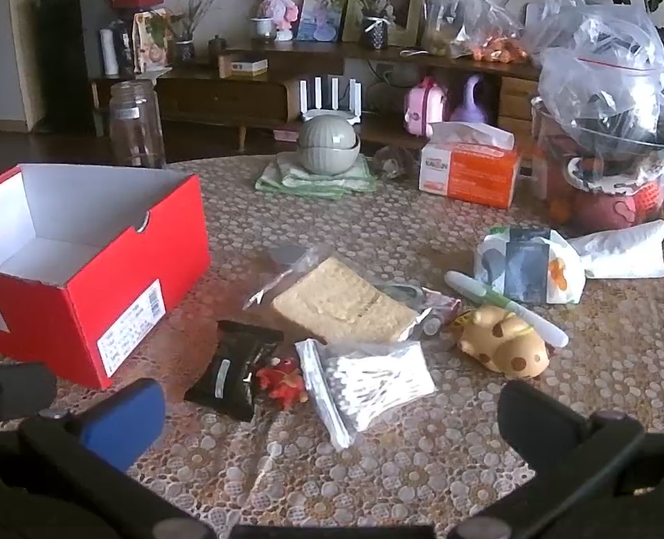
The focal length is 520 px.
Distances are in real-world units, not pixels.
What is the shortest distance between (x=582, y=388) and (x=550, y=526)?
38.5 cm

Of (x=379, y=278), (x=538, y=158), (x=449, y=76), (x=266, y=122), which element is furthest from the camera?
(x=266, y=122)

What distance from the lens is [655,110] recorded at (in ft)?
1.683

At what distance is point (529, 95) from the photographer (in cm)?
163.5

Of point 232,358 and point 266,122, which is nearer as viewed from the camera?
point 232,358

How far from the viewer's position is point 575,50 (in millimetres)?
559

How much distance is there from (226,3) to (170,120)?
2.119 feet

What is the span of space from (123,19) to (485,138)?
7.553ft

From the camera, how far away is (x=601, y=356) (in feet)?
1.385

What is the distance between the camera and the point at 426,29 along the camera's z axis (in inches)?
69.33

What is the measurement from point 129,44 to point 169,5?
1.054 ft

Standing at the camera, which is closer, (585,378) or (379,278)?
(585,378)

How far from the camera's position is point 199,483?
32.3cm

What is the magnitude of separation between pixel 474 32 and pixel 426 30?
7.20 inches

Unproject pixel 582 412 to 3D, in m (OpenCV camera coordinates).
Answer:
(0.200, 0.115, 0.368)

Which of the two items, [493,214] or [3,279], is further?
[493,214]

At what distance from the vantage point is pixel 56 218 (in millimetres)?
592

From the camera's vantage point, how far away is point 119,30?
226.7 centimetres

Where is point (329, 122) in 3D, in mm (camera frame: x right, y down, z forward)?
(-4, -210, 721)

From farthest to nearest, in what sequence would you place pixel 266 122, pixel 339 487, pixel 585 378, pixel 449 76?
pixel 266 122 → pixel 449 76 → pixel 585 378 → pixel 339 487

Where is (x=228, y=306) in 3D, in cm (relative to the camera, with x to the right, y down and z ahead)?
(-10.1, 3.6, 49.7)

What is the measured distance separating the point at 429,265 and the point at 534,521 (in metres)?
0.510

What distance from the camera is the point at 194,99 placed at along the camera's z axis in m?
2.225
